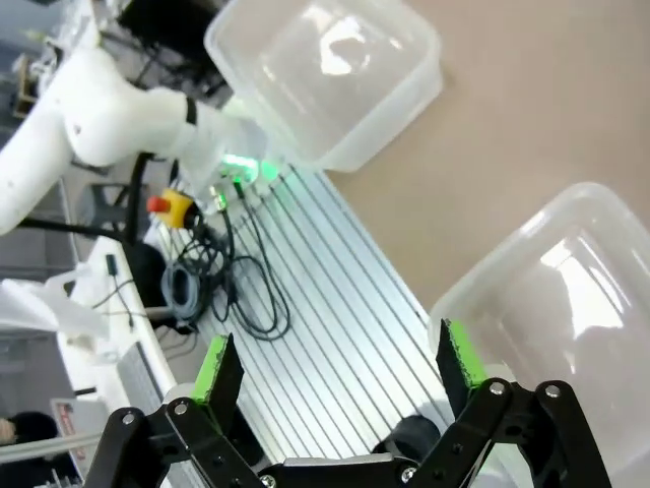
The z-distance from the camera to the spot at (359, 345) is 59.8 cm.
In camera coordinates, the spot at (417, 273) has a depth of 40.9 cm.
Of the spot at (500, 391) and the spot at (287, 394), the one with the larger depth is the spot at (287, 394).
The distance between the lens and the spot at (464, 452) is 7.4 cm.
distance from the spot at (545, 131) to the spot at (359, 345) is roughly 42.8 cm
The spot at (545, 131) sits 33.5 cm from the camera.
The range from the camera to the spot at (499, 343) is 35.7 cm.
